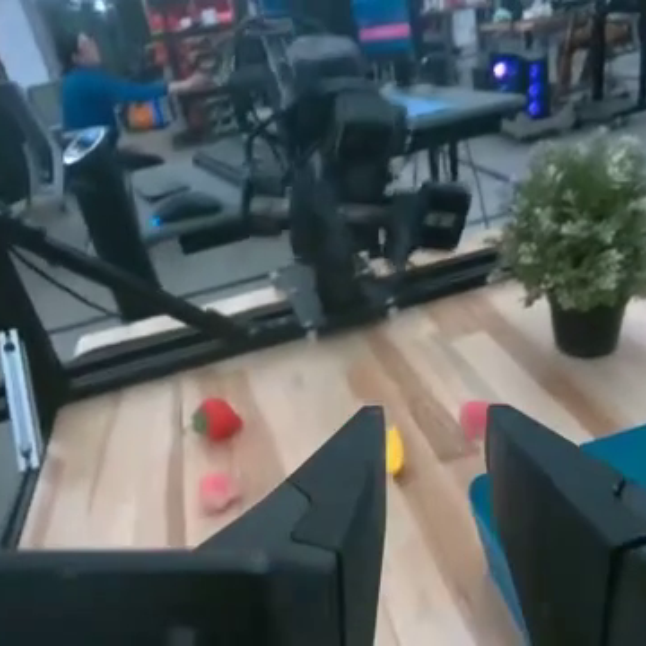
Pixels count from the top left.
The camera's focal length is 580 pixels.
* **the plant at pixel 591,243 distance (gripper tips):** 18 inches
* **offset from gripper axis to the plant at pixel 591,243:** right by 7 inches, then down by 2 inches
